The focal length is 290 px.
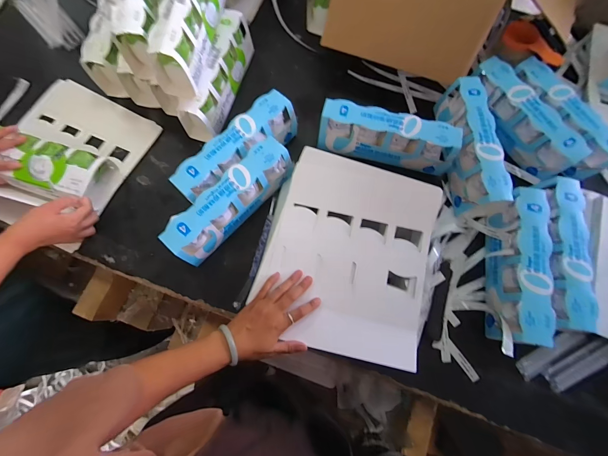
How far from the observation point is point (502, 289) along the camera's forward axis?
518mm

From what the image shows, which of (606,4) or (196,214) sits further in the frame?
(606,4)

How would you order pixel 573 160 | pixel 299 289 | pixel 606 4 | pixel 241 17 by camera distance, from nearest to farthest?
pixel 299 289 < pixel 573 160 < pixel 241 17 < pixel 606 4

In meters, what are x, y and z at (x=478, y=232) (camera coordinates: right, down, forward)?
(0.360, 0.010, 0.593)

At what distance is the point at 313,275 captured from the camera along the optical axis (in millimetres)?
513

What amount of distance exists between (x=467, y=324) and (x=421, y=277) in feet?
0.508

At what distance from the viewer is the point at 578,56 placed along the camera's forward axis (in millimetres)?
716

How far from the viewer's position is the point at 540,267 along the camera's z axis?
0.489 metres

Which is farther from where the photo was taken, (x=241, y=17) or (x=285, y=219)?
(x=241, y=17)

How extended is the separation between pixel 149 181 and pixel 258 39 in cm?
43.8

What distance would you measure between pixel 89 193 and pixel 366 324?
23.42 inches

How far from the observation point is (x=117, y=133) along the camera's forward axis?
639 millimetres

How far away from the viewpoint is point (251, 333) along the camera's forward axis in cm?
44.4

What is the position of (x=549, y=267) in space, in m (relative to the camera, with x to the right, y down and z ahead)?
(0.418, 0.068, 0.490)

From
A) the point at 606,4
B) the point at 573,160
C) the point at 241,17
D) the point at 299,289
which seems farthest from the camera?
the point at 606,4

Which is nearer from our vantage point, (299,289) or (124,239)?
(299,289)

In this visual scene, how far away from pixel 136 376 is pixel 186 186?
301mm

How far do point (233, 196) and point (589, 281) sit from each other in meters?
0.615

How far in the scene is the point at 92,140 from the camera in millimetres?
628

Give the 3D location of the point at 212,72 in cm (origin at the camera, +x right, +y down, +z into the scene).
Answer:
(-18.3, -31.0, 57.4)

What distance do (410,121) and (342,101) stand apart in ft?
0.447

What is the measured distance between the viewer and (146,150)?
62.8 cm

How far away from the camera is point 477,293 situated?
57.3 cm
